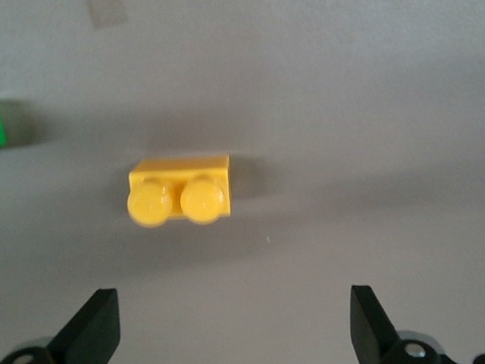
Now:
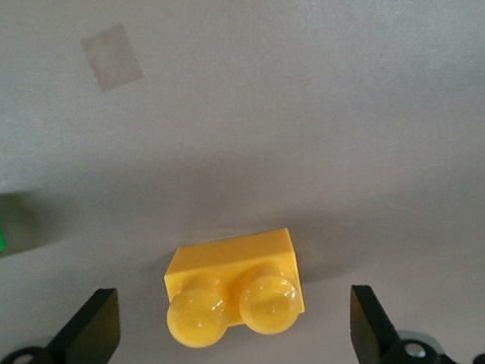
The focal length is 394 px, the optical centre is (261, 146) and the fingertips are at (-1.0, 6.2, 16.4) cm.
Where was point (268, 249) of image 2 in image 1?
[209, 166]
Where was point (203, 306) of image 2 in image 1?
[154, 196]
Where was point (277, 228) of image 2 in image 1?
[221, 155]
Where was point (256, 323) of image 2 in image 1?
[191, 212]
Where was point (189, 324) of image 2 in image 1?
[143, 207]
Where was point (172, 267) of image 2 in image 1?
[136, 168]
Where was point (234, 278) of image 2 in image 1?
[180, 182]
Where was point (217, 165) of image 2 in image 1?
[179, 99]
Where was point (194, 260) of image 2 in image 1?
[153, 166]
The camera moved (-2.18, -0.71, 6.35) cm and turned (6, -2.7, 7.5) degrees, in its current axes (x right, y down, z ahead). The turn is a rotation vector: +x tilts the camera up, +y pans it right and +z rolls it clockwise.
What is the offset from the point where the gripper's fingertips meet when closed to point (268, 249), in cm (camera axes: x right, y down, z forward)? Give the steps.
Same point in image 1: (209, 166)
Lens distortion: small
Without the rotation = (209, 166) rotated by (-6, 2.7, -7.5) degrees = (233, 213)
Shift in y = 213 − 249 = -36 px
Pixels from centre = 213 − 146 = 67 px
Depth = (focal length × move down − pixels from centre × move ahead) ÷ shift = (394 × (-0.71) − 67 × 6.35) ÷ (-36) = (-279.74 − 425.45) ÷ (-36) = -705.19 ÷ (-36) = 19.6 cm
Right of the camera = (x − centre x) × depth ÷ focal length = (268 − 261) × 19.6 ÷ 394 = 0.3 cm
Down from the camera = (y − centre y) × depth ÷ focal length = (249 − 146) × 19.6 ÷ 394 = 5.1 cm
From the fingertips = (right, down, depth) − fingertips = (0.3, 5.1, 19.6) − (-1.0, 6.2, 16.4) = (1.3, -1.1, 3.2) cm
Would the fingertips close on that exact spot? no
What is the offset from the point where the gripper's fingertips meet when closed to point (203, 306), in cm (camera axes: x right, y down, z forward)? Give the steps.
Same point in image 1: (154, 196)
Lens distortion: small
Without the rotation = (154, 196) rotated by (-6, 2.7, -7.5) degrees = (182, 250)
Shift in y = 250 − 306 = -56 px
Pixels from centre = 250 − 146 = 104 px
Depth = (focal length × move down − pixels from centre × move ahead) ÷ shift = (394 × (-0.71) − 104 × 6.35) ÷ (-56) = (-279.74 − 660.4) ÷ (-56) = -940.14 ÷ (-56) = 16.8 cm
Right of the camera = (x − centre x) × depth ÷ focal length = (203 − 261) × 16.8 ÷ 394 = -2.5 cm
Down from the camera = (y − centre y) × depth ÷ focal length = (306 − 146) × 16.8 ÷ 394 = 6.8 cm
From the fingertips = (right, down, depth) − fingertips = (-2.5, 6.8, 16.8) − (-1.0, 6.2, 16.4) = (-1.5, 0.6, 0.4) cm
Would the fingertips close on that exact spot? yes
